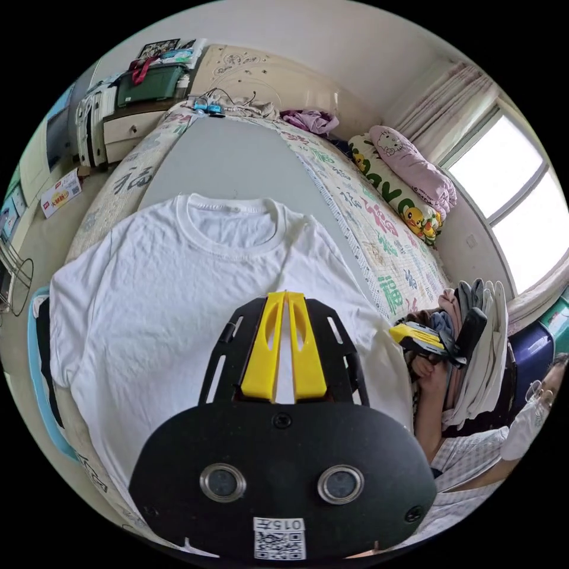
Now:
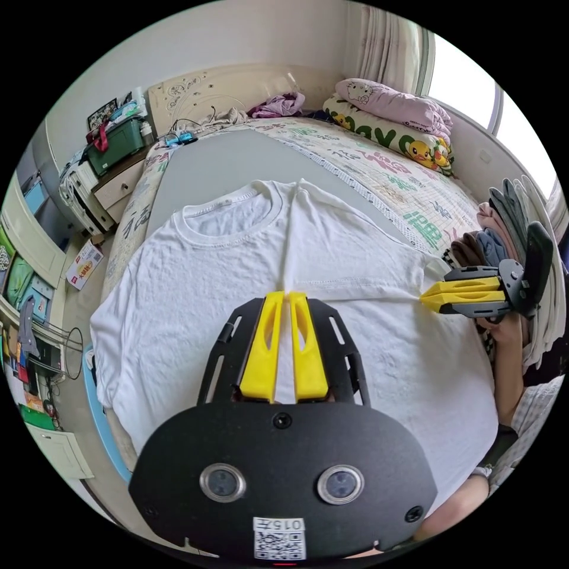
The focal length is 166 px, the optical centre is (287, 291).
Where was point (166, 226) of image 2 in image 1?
[166, 206]
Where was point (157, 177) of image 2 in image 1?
[170, 138]
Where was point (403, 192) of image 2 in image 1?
[385, 255]
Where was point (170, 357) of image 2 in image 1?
[144, 356]
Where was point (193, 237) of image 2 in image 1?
[192, 233]
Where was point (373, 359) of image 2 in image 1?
hidden
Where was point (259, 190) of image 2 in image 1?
[269, 209]
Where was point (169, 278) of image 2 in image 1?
[156, 268]
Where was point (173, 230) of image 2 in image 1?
[173, 215]
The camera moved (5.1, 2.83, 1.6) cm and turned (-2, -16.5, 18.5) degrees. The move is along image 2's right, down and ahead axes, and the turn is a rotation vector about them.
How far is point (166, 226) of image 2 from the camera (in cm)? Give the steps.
In image 1: (166, 206)
Lens distortion: too large to triangulate
Depth by eye ≈ 23.5 cm
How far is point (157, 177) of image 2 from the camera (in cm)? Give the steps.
In image 1: (170, 138)
Lens distortion: too large to triangulate
Depth by eye ≈ 39.8 cm
